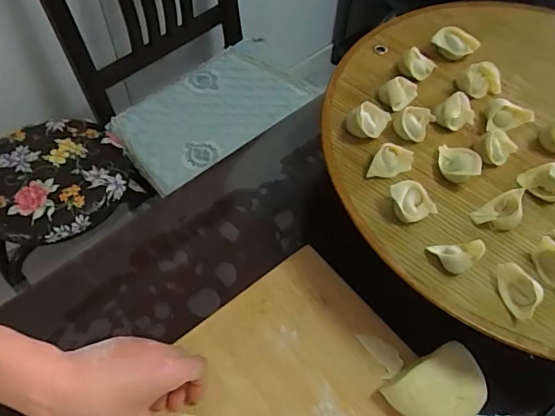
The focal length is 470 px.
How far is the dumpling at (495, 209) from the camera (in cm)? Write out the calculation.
Opposite edges: (470, 218), (524, 189)
True span ≈ 5.6 cm
Span in pixels = √((524 - 470)² + (218 - 189)²) = 61 px
Depth = focal length × true span / span in pixels = 470 × 5.6 / 61 = 43.1 cm
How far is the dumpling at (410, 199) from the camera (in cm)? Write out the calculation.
Opposite edges: (401, 181), (419, 221)
True span ≈ 4.0 cm
Span in pixels = √((419 - 401)² + (221 - 181)²) = 44 px
Depth = focal length × true span / span in pixels = 470 × 4.0 / 44 = 42.7 cm
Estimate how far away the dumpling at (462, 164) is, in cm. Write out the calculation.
Opposite edges: (437, 163), (482, 163)
True span ≈ 4.4 cm
Span in pixels = 482 - 437 = 45 px
Depth = focal length × true span / span in pixels = 470 × 4.4 / 45 = 46.0 cm
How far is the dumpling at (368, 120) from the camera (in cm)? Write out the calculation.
Opposite edges: (351, 110), (382, 132)
True span ≈ 3.9 cm
Span in pixels = √((382 - 351)² + (132 - 110)²) = 38 px
Depth = focal length × true span / span in pixels = 470 × 3.9 / 38 = 48.2 cm
